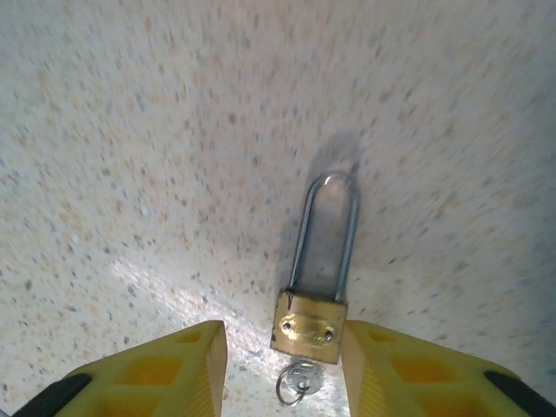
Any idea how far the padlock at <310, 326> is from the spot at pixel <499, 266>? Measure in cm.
8.3 centimetres.

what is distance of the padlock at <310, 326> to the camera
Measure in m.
0.142 metres.

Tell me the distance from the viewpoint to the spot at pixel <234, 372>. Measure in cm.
15.6 centimetres.

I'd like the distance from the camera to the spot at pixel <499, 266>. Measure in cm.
14.1 centimetres.

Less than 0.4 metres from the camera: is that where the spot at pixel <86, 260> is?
Yep.

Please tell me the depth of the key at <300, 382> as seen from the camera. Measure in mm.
151 millimetres.

